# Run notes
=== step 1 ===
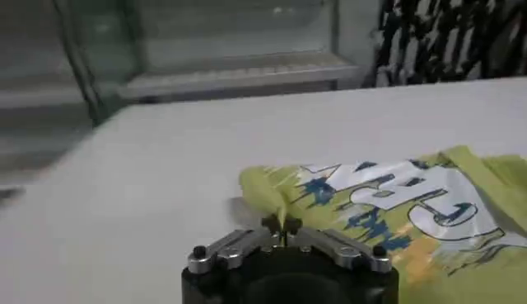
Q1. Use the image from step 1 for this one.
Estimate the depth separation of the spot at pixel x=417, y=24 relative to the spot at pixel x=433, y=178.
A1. 28.9 inches

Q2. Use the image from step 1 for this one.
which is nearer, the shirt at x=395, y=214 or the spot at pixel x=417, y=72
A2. the shirt at x=395, y=214

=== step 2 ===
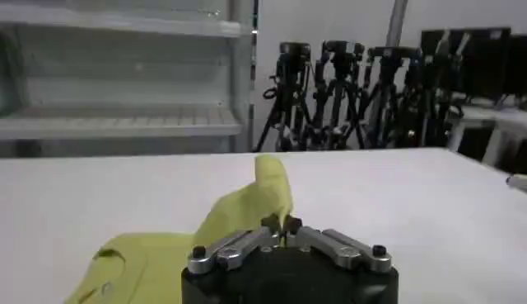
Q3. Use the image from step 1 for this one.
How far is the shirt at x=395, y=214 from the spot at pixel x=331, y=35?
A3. 47.4 inches

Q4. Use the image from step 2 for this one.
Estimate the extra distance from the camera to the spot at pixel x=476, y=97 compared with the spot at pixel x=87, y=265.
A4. 56.6 inches

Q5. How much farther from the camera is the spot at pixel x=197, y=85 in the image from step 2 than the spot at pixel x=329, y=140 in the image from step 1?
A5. 36.8 inches

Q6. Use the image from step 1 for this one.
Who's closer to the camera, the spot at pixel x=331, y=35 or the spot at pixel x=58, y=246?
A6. the spot at pixel x=58, y=246

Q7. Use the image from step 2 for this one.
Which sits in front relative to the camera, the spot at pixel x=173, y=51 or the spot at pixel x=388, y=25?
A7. the spot at pixel x=173, y=51

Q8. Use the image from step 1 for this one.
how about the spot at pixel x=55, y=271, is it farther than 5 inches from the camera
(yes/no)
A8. yes

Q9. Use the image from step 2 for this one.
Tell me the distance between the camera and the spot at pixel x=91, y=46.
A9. 45.9 inches

